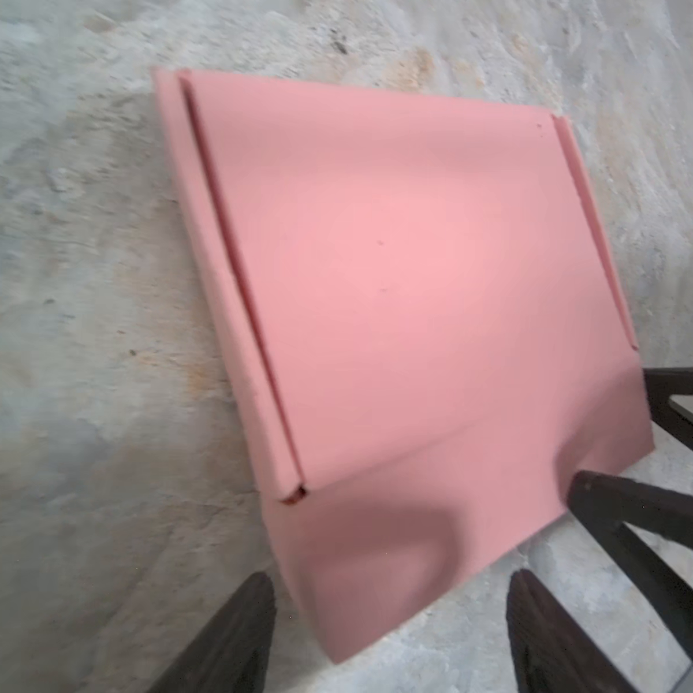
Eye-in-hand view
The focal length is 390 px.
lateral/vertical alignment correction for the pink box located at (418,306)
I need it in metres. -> Right by 0.010 meters; up by 0.051 meters.
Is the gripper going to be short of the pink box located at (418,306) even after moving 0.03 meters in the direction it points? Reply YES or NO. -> YES.
